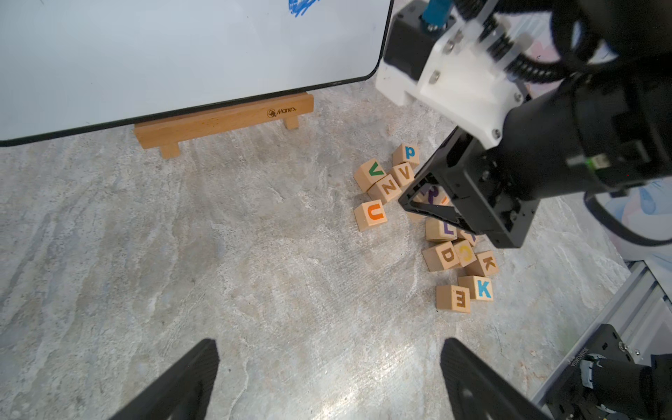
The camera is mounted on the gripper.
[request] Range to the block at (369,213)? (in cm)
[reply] About 30.4 cm from the camera.
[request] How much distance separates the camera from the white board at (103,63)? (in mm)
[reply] Estimated at 195 mm.
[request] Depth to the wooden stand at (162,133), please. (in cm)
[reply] 23.4 cm, roughly.
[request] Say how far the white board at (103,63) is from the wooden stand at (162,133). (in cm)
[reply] Roughly 6.1 cm in a straight line.
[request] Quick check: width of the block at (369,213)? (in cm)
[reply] I'd estimate 3.8 cm.
